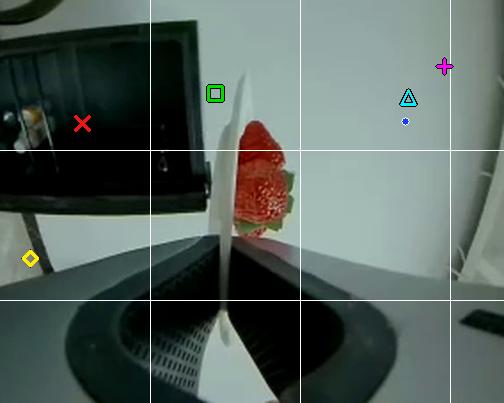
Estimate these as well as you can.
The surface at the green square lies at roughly 102 cm from the camera.
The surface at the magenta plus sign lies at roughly 111 cm from the camera.
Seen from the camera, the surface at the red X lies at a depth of 73 cm.
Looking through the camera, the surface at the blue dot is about 123 cm away.
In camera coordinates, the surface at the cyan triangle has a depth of 116 cm.
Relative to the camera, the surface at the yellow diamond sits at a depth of 130 cm.
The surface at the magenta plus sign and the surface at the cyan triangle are 27 cm apart.
